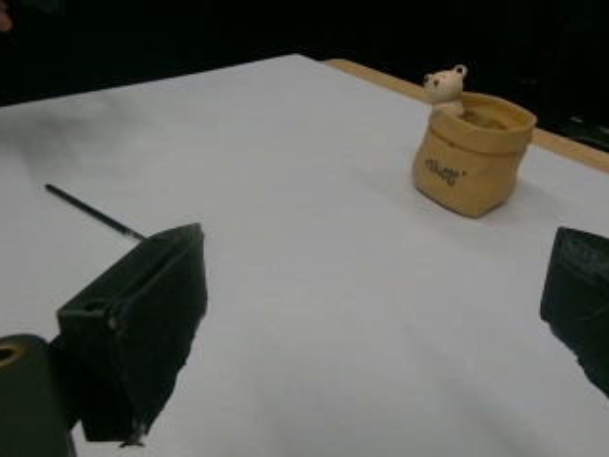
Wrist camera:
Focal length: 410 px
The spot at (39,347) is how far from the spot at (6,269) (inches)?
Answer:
11.0 inches.
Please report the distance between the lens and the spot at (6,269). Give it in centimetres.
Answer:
29.0 centimetres.
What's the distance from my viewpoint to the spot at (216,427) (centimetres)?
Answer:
19.8 centimetres.
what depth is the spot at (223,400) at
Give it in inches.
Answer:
8.2 inches.
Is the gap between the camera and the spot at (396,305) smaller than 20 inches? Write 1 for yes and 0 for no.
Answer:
1
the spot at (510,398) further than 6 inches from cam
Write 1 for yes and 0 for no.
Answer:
1
